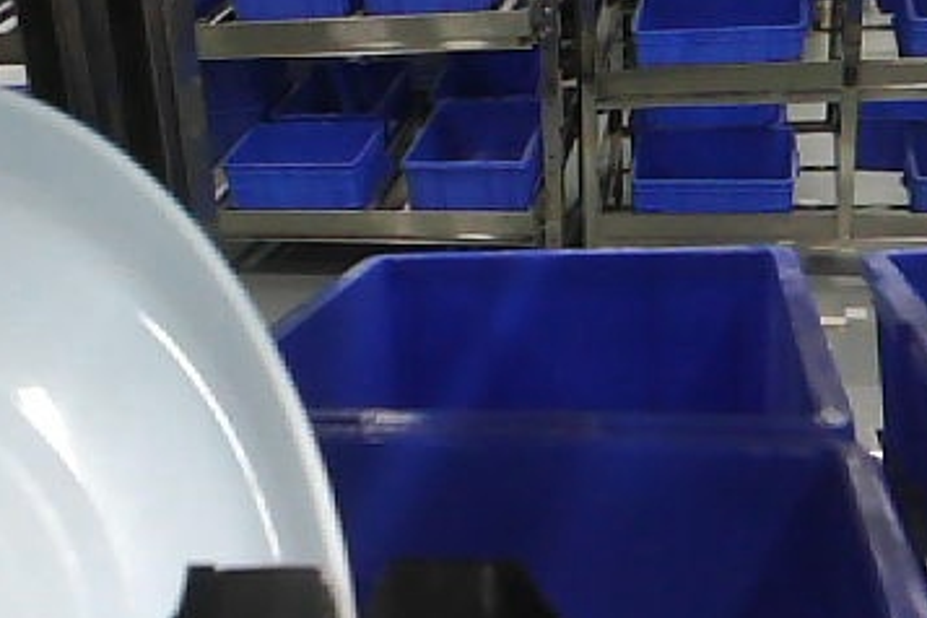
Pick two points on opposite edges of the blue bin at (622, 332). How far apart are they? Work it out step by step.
True span ~ 37.6 cm
Edge pixels: (295, 316), (824, 342)
Span in the image = sqrt((824 - 295)**2 + (342 - 316)**2) = 530 px
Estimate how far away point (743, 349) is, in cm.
107.5
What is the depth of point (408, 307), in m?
1.177
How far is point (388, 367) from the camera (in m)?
1.151
